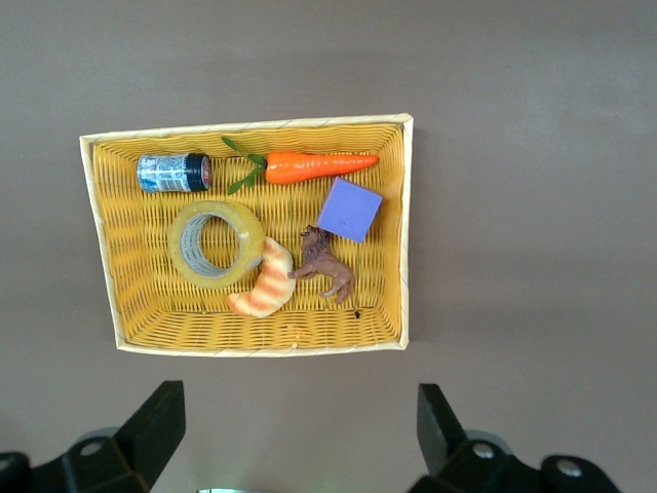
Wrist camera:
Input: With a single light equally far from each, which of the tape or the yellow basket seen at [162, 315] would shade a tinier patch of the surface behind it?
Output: the tape
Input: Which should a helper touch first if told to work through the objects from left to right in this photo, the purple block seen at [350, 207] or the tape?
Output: the tape
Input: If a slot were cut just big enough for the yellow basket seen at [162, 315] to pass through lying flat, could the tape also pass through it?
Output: yes
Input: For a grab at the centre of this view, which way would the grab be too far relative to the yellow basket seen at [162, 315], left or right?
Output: right
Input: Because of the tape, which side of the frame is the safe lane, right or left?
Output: right
